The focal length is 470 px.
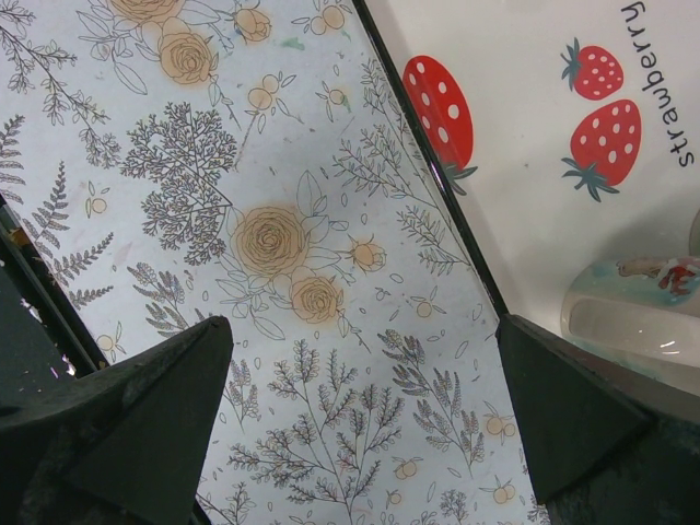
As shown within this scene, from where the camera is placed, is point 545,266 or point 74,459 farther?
point 545,266

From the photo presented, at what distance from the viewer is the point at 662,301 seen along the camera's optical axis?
21.3 cm

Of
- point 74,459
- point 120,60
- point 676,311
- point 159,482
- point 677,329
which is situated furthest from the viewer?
point 120,60

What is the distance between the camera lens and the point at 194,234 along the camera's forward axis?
0.260m

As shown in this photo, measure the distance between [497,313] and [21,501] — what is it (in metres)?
0.256

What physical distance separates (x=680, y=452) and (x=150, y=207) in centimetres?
25.2

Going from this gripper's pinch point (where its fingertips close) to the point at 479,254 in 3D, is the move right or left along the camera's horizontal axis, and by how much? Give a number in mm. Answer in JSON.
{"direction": "right", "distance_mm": 69}

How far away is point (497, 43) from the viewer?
0.273m

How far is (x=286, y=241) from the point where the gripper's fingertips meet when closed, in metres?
0.129

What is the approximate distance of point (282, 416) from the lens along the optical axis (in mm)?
274

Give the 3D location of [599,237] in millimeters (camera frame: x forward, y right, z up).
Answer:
(292, 158, 15)

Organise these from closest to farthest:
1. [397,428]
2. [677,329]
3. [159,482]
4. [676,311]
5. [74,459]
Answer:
[74,459]
[159,482]
[677,329]
[676,311]
[397,428]

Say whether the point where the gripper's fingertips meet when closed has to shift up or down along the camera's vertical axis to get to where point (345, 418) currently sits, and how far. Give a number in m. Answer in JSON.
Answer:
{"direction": "down", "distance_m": 0.072}

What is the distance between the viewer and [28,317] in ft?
0.820

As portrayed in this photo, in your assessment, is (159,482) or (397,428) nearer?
(159,482)

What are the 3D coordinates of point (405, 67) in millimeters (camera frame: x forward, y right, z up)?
(265, 31, 109)

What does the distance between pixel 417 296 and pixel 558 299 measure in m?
0.091

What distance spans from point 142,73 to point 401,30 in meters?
0.141

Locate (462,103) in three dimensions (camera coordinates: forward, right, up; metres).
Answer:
(0.272, 0.065, 0.092)

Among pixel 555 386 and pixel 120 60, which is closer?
pixel 555 386

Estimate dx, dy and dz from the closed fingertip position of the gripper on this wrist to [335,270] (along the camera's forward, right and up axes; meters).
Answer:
(0.123, -0.013, 0.015)

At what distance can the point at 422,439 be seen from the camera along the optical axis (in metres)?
0.287

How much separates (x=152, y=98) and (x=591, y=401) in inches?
9.80

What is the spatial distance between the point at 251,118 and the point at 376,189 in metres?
0.079

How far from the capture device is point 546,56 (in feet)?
0.911

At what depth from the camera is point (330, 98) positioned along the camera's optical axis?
26.5 cm

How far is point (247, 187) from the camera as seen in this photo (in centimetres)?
26.2
